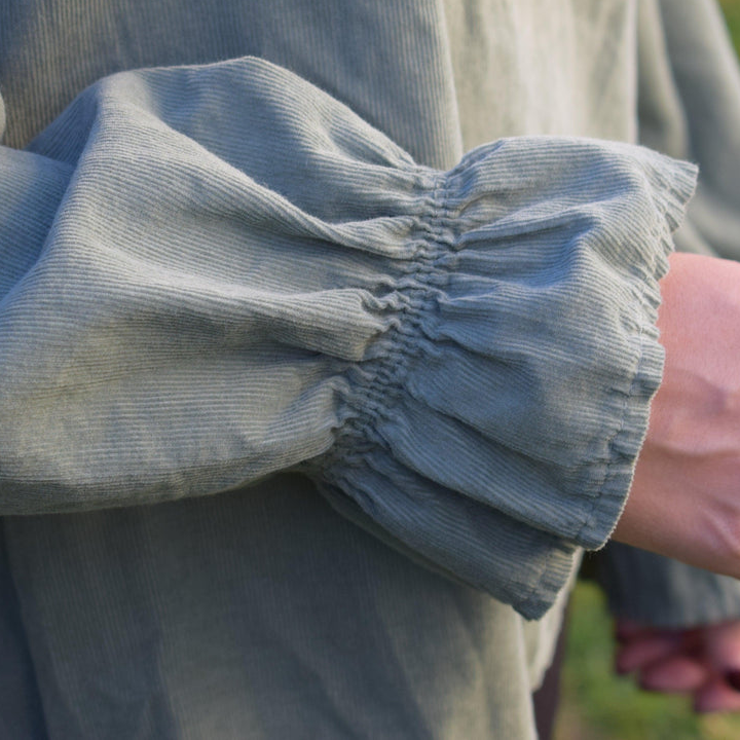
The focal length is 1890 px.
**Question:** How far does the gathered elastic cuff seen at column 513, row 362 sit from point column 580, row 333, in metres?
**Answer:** 0.019 m

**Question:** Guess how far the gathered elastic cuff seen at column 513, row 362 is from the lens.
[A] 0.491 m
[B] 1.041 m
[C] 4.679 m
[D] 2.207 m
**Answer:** A

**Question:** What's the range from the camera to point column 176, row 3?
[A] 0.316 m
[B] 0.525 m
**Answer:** B

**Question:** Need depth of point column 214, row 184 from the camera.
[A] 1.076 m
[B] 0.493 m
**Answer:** B

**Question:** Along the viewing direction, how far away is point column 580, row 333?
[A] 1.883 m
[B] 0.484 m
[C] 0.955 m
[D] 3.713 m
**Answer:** B

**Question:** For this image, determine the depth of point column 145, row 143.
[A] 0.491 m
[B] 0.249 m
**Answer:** A

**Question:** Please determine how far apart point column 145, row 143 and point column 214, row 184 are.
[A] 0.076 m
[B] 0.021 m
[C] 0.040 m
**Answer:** B

